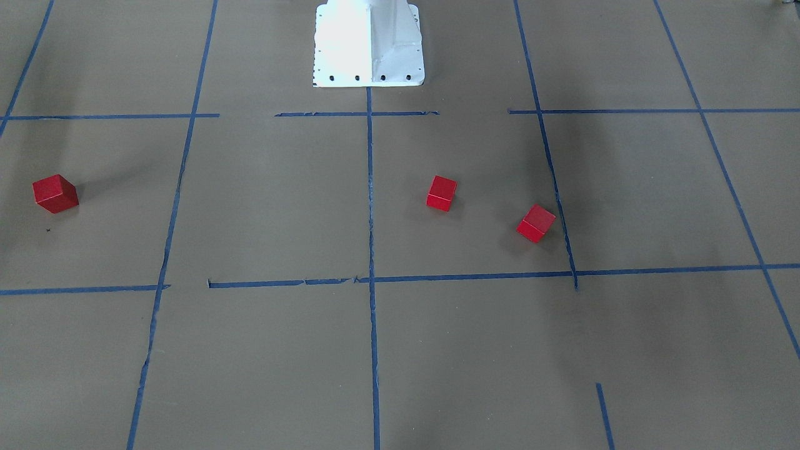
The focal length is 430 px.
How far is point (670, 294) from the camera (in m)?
0.850
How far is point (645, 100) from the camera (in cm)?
105.5
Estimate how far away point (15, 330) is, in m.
0.768
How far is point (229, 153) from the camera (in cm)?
93.7
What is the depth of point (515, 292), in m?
0.838
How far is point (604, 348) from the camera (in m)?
0.801
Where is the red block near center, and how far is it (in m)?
(441, 194), 0.862 m
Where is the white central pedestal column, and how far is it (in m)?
(357, 42), 1.002 m
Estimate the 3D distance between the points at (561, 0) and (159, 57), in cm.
105.3
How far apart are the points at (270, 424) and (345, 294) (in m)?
0.251
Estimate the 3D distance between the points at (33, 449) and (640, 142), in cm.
131.6
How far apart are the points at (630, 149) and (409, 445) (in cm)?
79.5
